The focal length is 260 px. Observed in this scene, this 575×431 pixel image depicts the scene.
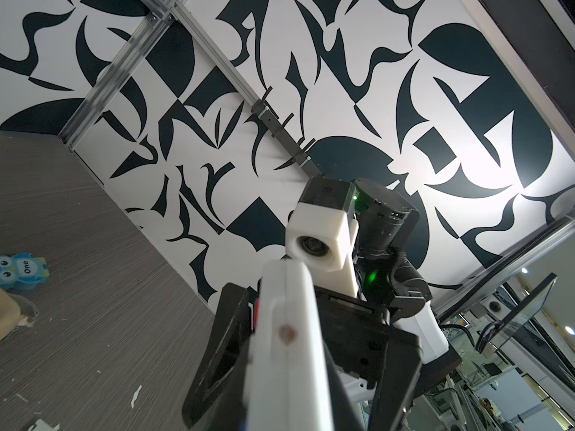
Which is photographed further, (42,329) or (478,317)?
(478,317)

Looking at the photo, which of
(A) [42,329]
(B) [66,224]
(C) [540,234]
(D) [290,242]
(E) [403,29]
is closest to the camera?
(D) [290,242]

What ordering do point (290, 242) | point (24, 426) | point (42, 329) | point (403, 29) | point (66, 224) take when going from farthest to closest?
point (403, 29) → point (66, 224) → point (42, 329) → point (24, 426) → point (290, 242)

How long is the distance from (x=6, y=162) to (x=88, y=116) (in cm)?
23.5

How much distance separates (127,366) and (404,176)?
710 millimetres

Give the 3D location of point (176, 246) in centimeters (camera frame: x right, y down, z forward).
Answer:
(-33.0, 8.5, 75.5)

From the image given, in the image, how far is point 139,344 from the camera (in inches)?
19.25

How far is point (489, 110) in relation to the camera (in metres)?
0.61

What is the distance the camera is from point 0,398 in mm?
312

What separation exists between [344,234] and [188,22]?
0.70 metres

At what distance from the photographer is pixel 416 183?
0.66m

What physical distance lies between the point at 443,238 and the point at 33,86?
1031mm

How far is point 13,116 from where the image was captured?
55.5 centimetres

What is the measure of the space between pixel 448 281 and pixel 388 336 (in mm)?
672

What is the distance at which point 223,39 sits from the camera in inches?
24.98

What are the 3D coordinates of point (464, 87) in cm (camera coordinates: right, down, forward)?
(41.9, -28.4, 60.8)

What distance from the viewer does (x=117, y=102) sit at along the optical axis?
0.69 m

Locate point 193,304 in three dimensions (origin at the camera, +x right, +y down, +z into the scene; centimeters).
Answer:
(-24.7, 21.9, 67.0)

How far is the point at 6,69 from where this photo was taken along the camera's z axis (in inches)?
18.91

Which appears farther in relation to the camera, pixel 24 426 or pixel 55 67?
pixel 55 67

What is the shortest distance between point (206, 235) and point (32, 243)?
14.42 inches

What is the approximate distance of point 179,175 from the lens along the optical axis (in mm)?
712

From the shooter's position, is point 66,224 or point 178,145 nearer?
point 66,224
